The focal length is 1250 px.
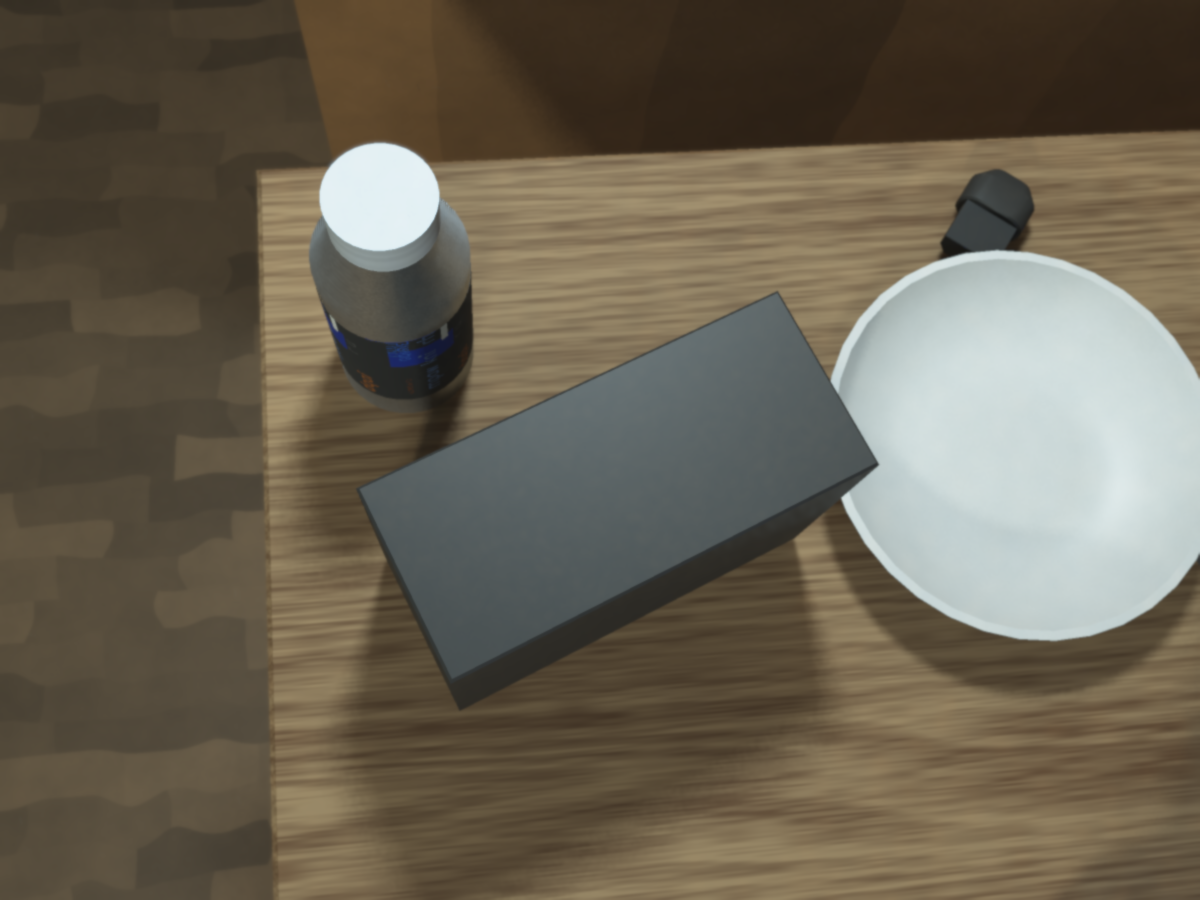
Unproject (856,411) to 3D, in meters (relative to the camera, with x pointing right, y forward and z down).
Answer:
(0.086, 0.420, -0.013)

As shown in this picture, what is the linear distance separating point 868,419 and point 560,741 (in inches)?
5.84

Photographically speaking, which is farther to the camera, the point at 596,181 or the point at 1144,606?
the point at 596,181

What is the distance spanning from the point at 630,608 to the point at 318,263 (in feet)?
0.426

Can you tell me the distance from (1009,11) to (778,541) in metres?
0.503

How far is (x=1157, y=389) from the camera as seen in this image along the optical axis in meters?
0.429

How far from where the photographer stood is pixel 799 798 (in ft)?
1.306

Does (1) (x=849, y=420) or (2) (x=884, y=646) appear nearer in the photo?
(1) (x=849, y=420)

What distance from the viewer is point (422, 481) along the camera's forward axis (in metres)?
0.316

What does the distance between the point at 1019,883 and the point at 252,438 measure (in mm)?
978

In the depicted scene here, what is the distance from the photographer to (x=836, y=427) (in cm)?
32.9

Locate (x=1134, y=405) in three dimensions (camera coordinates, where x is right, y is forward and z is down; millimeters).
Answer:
(185, 433, -15)

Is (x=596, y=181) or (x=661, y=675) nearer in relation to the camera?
(x=661, y=675)

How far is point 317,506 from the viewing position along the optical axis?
410 mm

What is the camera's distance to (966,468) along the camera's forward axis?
42.9 cm

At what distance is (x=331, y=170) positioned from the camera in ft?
1.048

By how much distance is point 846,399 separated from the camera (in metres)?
0.415
